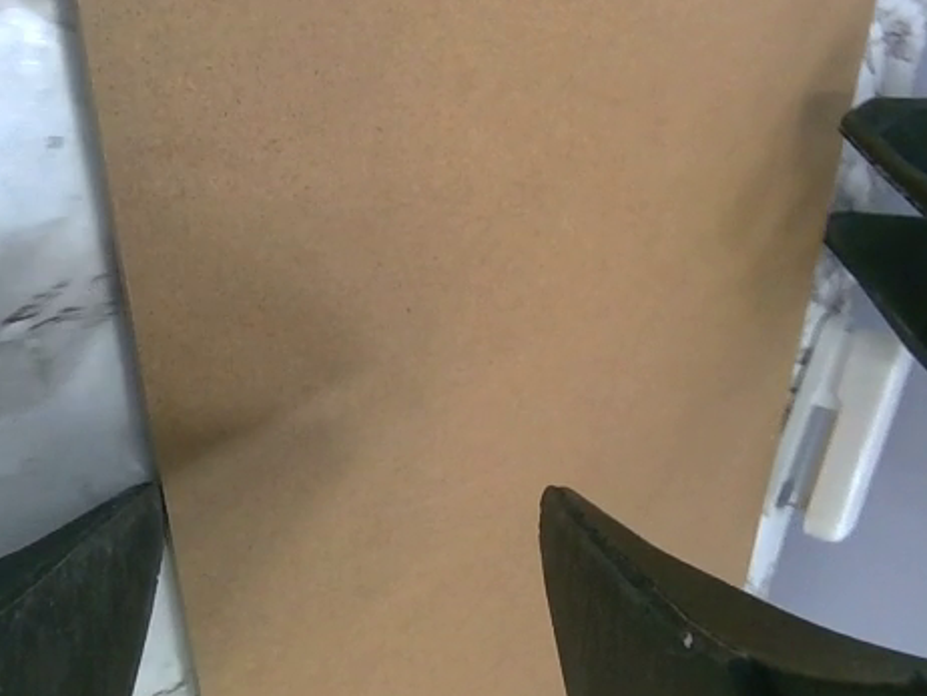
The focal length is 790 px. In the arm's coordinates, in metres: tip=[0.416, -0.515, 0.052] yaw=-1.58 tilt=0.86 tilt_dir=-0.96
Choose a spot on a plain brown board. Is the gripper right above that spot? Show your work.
Plain brown board: at (472, 183)
Spot straight below the gripper: (264, 454)
Offset right in the image ≈ 0.061 m
Offset up in the image ≈ 0.051 m
Image right, in the arm's axes = (cos(yaw), sin(yaw)) = (cos(-1.58), sin(-1.58)) = (-0.009, -1.000)
Image up, in the arm's axes = (-sin(yaw), cos(yaw)) = (1.000, -0.009)
Move = offset right * image right + offset up * image up = 0.061 * (-0.009, -1.000) + 0.051 * (1.000, -0.009) = (0.050, -0.061) m
Goal = tip + move = (0.416, -0.515) + (0.050, -0.061) = (0.466, -0.576) m
Distance to move = sqrt(0.050^2 + (-0.061)^2) = 0.079 m
Lined up (within 0.02 m)? 0.079 >= 0.02, so no
